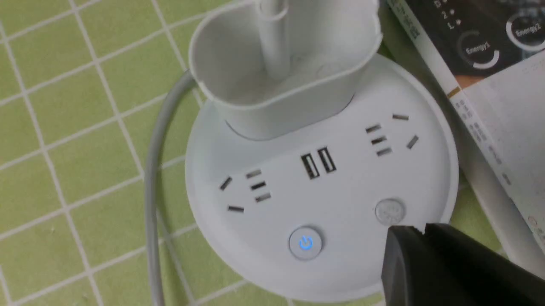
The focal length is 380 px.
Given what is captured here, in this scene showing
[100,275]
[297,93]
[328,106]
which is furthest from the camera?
[100,275]

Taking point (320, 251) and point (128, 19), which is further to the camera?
point (128, 19)

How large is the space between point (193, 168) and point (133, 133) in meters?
0.057

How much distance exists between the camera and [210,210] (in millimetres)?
185

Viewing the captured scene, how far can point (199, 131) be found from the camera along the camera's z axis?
19.3 cm

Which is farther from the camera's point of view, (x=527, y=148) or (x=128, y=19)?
(x=128, y=19)

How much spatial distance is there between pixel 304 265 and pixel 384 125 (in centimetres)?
7.7

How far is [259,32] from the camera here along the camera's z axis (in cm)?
15.0

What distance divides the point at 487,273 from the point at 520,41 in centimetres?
14.7

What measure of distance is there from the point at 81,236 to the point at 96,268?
0.020 meters

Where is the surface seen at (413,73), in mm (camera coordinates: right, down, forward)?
(78, -47, 215)

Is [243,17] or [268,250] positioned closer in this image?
[243,17]

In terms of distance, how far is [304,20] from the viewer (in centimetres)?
14.7

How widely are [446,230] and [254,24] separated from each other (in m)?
0.097

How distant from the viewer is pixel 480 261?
0.314ft

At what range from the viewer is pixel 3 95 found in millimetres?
232

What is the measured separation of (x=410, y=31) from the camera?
0.652ft

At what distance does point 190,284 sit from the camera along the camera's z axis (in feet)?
0.681

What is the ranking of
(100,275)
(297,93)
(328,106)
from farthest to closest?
(100,275) > (328,106) > (297,93)

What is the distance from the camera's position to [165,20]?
23.5 centimetres

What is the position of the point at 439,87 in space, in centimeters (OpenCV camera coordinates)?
(8.9, -3.8, 20.9)

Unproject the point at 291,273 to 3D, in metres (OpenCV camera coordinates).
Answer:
(0.008, 0.054, 0.178)

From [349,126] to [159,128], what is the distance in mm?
107
